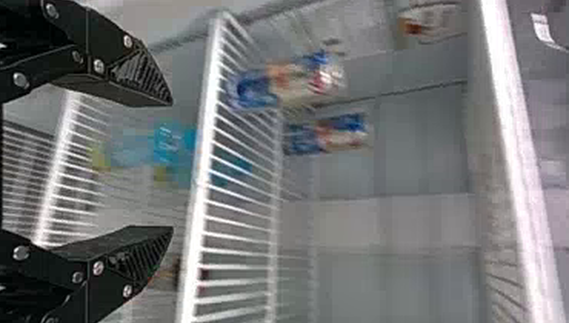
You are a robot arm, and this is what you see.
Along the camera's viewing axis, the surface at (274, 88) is 37.1 centimeters out.
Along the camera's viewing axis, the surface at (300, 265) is 62.7 centimeters out.
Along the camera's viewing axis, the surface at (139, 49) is 15.0 centimeters out.
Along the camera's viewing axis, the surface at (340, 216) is 61.7 centimeters out.
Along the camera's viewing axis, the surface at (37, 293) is 10.2 centimeters out.
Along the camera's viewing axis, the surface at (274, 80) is 36.9 centimeters out.
